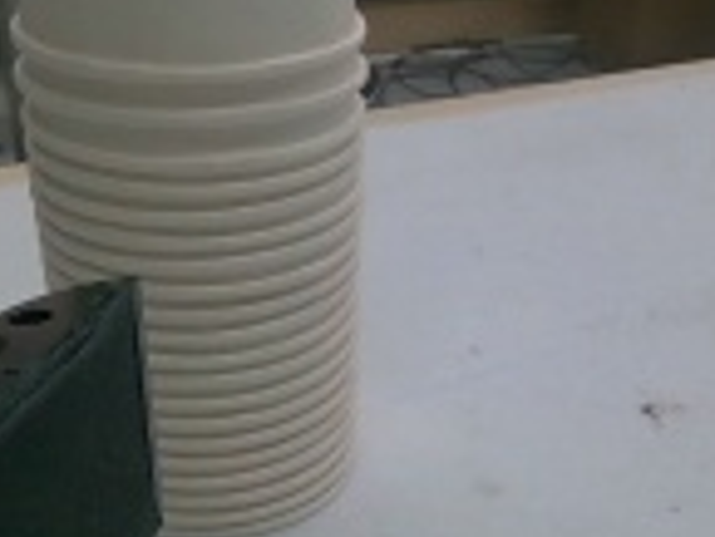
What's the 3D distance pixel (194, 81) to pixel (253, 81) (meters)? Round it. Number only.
0.01
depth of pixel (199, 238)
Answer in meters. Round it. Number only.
0.22
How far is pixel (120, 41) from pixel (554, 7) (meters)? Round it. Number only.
3.01
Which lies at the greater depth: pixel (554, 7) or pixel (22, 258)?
pixel (554, 7)
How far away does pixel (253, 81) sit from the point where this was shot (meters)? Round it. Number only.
0.21
